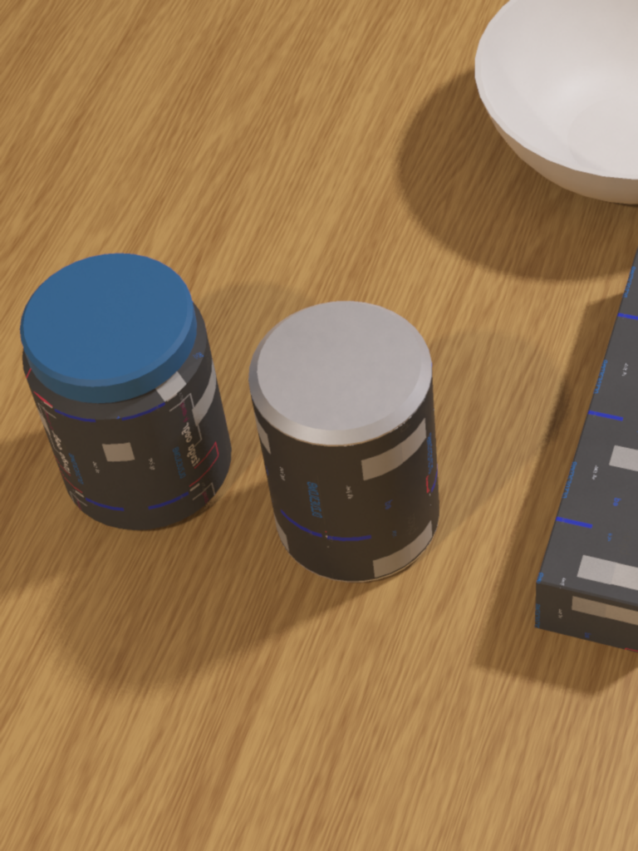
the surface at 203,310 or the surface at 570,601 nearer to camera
The surface at 570,601.
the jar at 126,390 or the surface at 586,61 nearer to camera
The jar at 126,390.
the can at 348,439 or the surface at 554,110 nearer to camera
The can at 348,439.
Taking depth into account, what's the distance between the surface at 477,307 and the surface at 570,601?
19.1 centimeters.
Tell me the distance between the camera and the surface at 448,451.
78.0 centimeters.
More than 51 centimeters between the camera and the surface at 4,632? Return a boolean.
True
